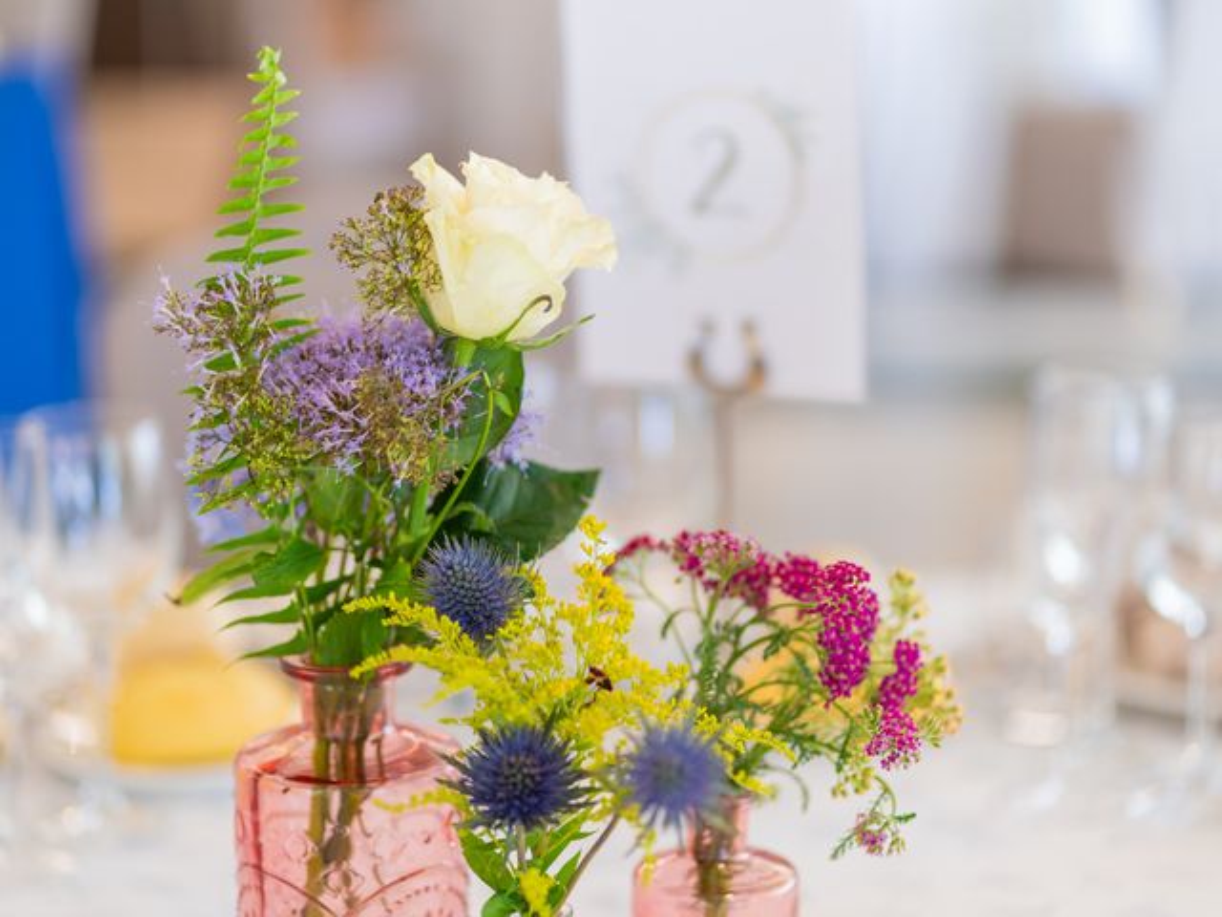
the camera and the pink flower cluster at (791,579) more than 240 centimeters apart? No
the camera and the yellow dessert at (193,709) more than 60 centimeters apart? Yes
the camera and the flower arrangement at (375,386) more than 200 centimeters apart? No
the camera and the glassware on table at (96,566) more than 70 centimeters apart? Yes
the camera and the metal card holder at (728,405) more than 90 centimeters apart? Yes
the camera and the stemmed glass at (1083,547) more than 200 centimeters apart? No
